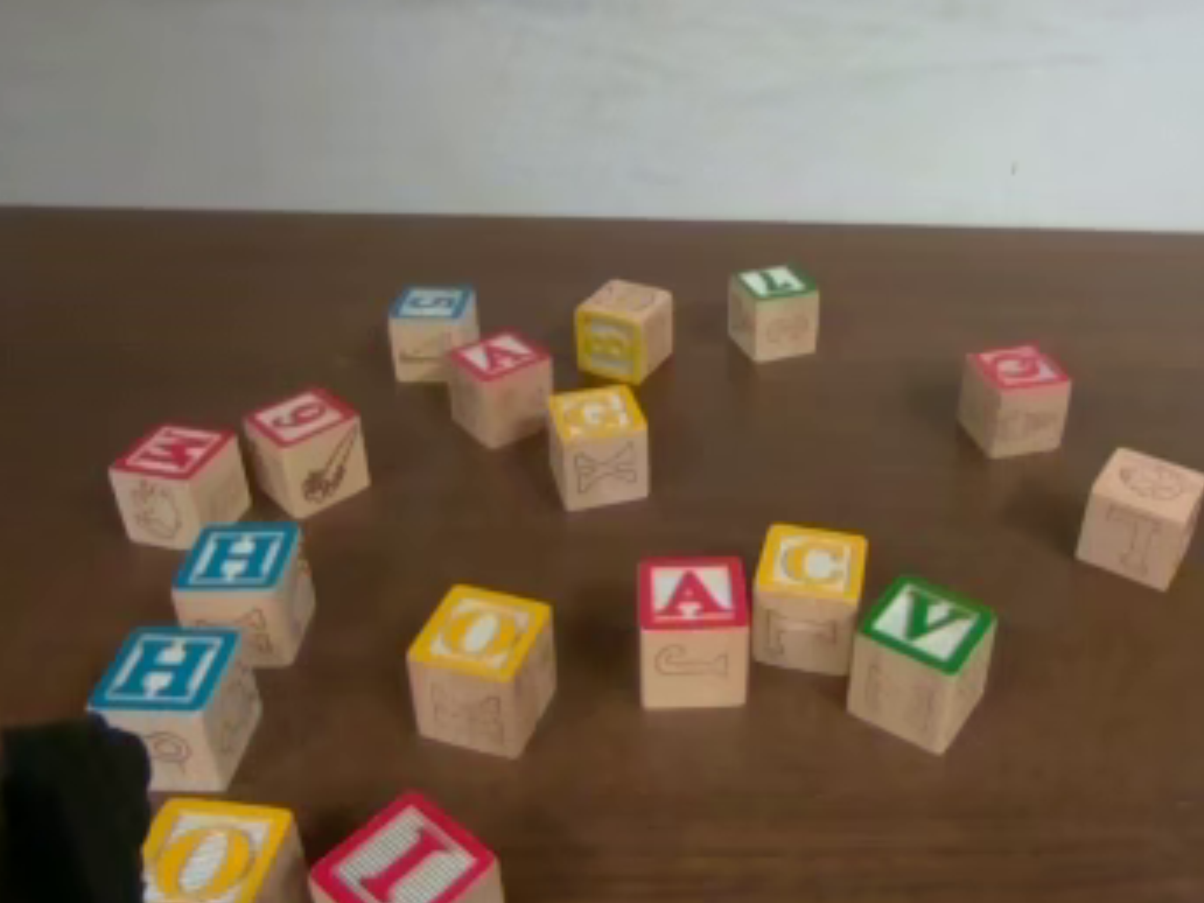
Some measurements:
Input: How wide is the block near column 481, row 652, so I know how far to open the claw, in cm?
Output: 4.1 cm
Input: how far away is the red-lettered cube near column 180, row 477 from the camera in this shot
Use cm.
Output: 36.4 cm
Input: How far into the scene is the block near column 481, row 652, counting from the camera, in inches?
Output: 11.8 in
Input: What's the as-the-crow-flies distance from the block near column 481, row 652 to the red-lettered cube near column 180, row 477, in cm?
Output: 13.3 cm
